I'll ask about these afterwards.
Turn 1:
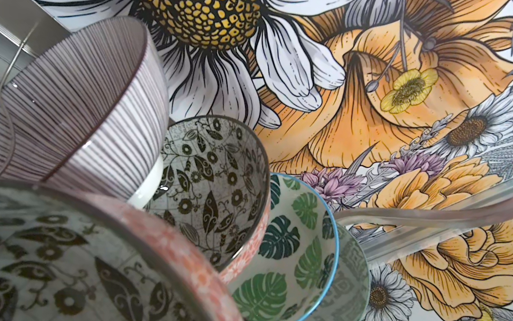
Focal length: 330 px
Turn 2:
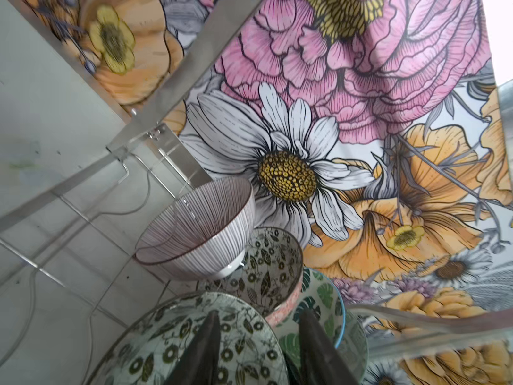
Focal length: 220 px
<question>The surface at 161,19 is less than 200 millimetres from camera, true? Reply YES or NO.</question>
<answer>NO</answer>
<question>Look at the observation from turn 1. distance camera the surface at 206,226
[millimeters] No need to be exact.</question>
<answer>221</answer>
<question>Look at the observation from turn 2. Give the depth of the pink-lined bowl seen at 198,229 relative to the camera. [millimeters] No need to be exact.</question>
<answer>236</answer>
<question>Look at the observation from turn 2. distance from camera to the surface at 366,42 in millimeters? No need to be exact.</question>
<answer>264</answer>
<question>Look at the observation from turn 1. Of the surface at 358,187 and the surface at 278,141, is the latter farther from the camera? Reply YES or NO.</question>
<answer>NO</answer>
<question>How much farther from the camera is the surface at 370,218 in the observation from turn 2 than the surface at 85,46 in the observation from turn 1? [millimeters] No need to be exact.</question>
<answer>210</answer>
